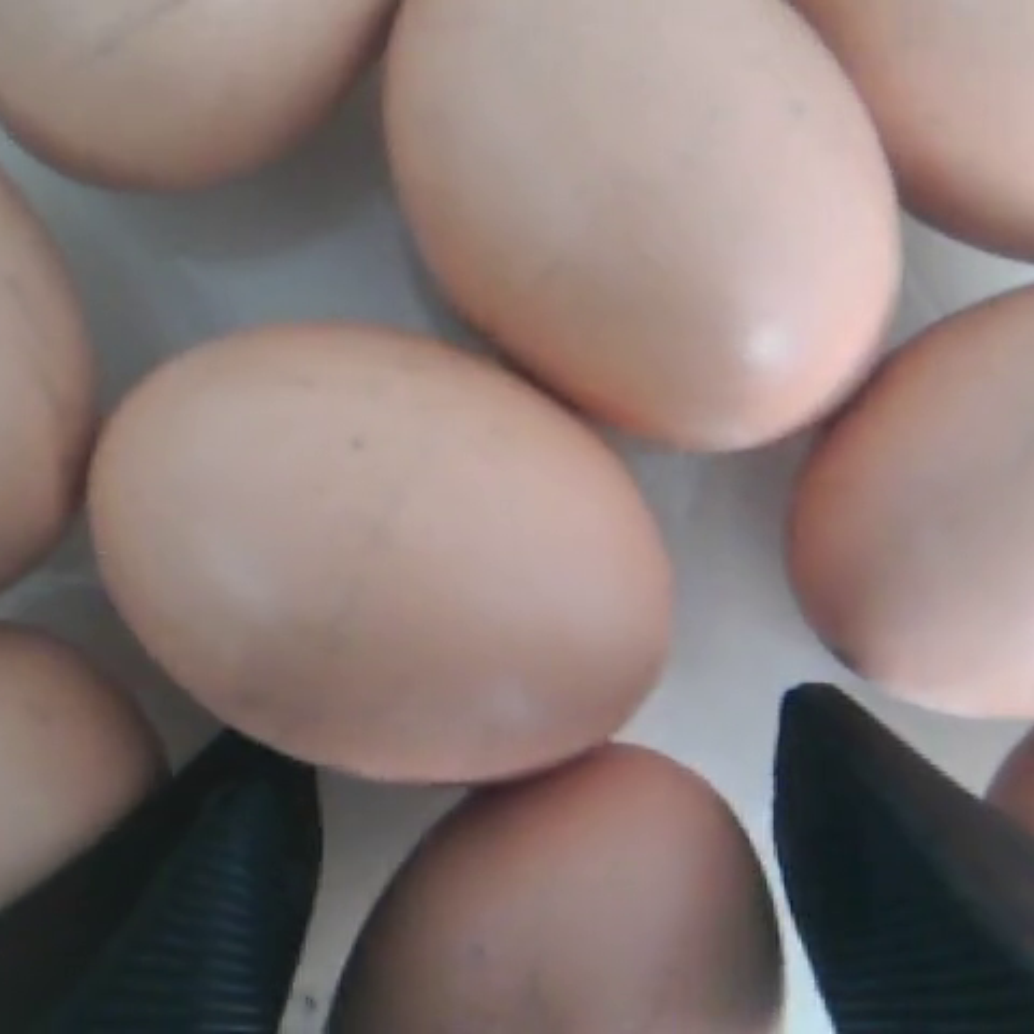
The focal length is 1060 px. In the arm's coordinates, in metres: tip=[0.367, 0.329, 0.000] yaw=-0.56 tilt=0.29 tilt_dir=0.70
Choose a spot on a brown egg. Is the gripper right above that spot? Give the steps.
Brown egg: pixel (647, 199)
Where the gripper would land: (545, 773)
Error right in the picture ~ 0.004 m
Error up in the picture ~ 0.060 m
Picture right, in the arm's axes = (cos(yaw), sin(yaw)) = (cos(-0.56), sin(-0.56)) = (0.847, -0.531)
Picture up, in the arm's axes = (-sin(yaw), cos(yaw)) = (0.531, 0.847)
Move = error right * picture right + error up * picture up = 0.004 * (0.847, -0.531) + 0.060 * (0.531, 0.847) = (0.035, 0.049) m
Goal = tip + move = (0.367, 0.329) + (0.035, 0.049) = (0.402, 0.378) m
Distance to move = sqrt(0.035**2 + 0.049**2) = 0.060 m
Lined up (within 0.02 m)? 0.060 >= 0.02, so no
